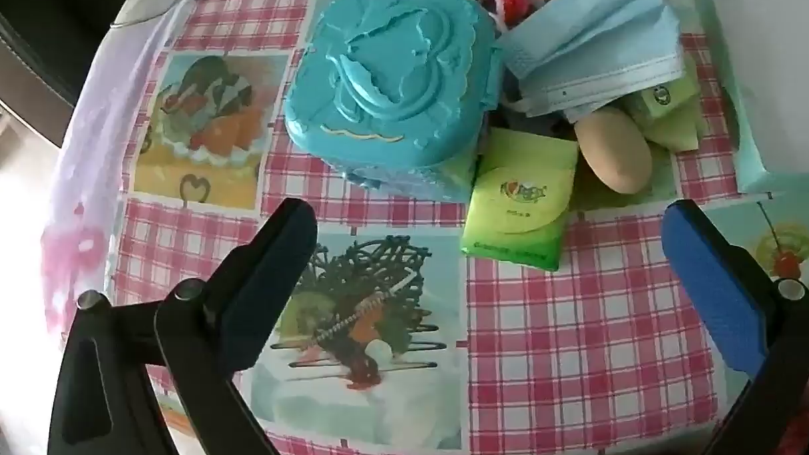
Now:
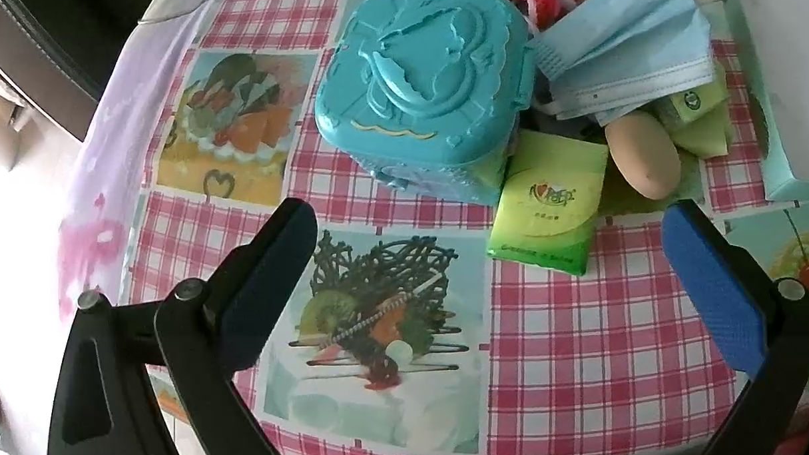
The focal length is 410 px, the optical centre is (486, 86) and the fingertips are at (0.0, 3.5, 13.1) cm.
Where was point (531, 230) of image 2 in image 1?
[503, 227]
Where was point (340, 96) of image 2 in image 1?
[309, 101]
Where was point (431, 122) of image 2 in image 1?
[399, 125]
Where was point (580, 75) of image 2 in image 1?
[549, 72]
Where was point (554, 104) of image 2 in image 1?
[523, 102]
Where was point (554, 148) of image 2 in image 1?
[524, 145]
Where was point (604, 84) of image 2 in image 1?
[573, 81]
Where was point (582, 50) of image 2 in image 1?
[550, 47]
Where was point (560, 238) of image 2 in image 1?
[533, 234]
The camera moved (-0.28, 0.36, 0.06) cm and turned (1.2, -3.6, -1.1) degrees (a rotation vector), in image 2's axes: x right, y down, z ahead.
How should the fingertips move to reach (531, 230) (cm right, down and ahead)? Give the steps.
Match in image 1: (503, 227)
Lens distortion: small
Corrected for the turn = (503, 227) rotated by (-1.2, 3.6, 1.1) degrees = (526, 238)
Shift in y = 238 − 230 = 8 px, too small to triangulate
Depth ≈ 17.9 cm
Right of the camera ≈ 2.1 cm
Down from the camera ≈ 6.6 cm
From the fingertips = (right, down, depth) − fingertips = (2.1, 6.6, 17.9) − (0.0, 3.5, 13.1) = (2.1, 3.1, 4.8) cm
Between the fingers? no
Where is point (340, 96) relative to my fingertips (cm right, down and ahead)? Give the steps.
Match in image 1: (309, 101)
Lens distortion: small
Corrected for the turn = (309, 101) rotated by (-1.2, 3.6, 1.1) degrees = (338, 106)
Shift in y = 106 − 96 = 10 px
Pixels from centre = 106 − 86 = 20 px
Depth = (focal length × move down − pixels from centre × move ahead) / shift = (410 × 0.36 − 20 × 0.06) / 10 = (147.6 − 1.2) / 10 = 146.4 / 10 = 14.6 cm
Right of the camera ≈ -5.5 cm
Down from the camera ≈ 0.4 cm
From the fingertips = (right, down, depth) − fingertips = (-5.5, 0.4, 14.6) − (0.0, 3.5, 13.1) = (-5.5, -3.1, 1.5) cm
Between the fingers? no
